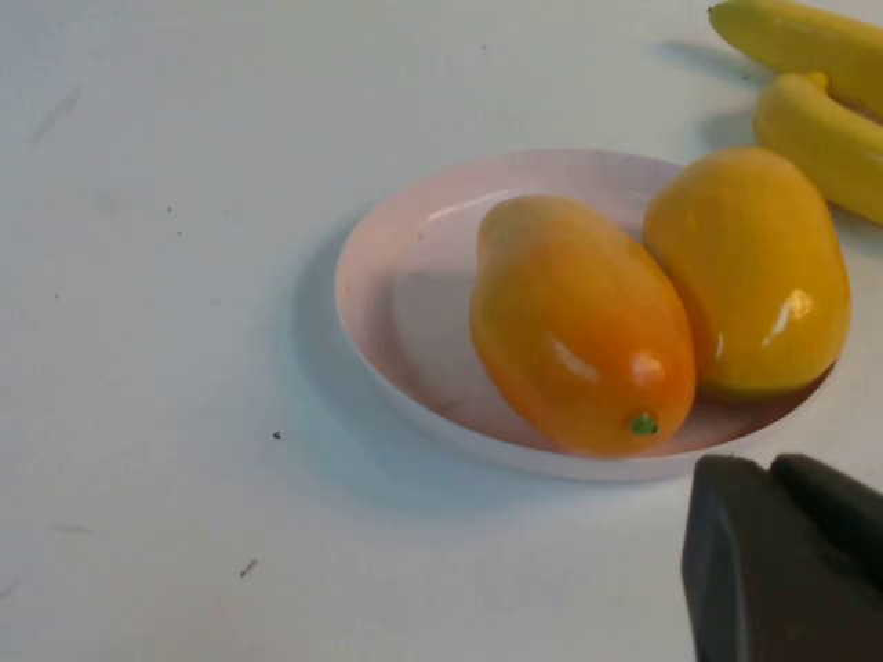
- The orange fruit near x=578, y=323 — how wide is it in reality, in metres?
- Approximately 0.065 m.
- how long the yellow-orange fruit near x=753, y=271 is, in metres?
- Approximately 0.089 m.
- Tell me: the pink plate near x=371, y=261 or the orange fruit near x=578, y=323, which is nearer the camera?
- The orange fruit.
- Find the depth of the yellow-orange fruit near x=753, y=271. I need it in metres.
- Approximately 0.260 m.
